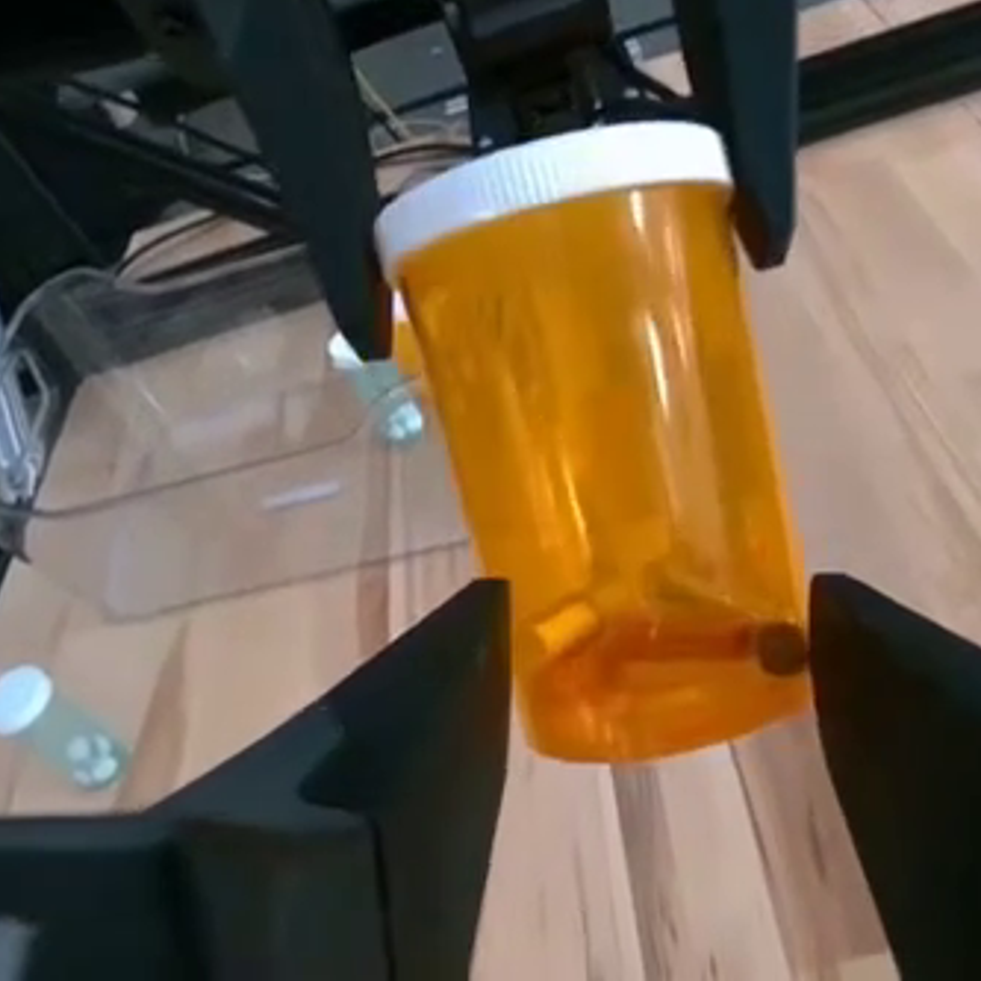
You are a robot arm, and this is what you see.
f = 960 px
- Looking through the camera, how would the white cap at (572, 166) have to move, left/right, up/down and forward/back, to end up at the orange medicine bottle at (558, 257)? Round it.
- 0 cm to the left, 1 cm down and 0 cm forward
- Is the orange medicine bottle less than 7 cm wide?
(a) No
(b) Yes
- (b)
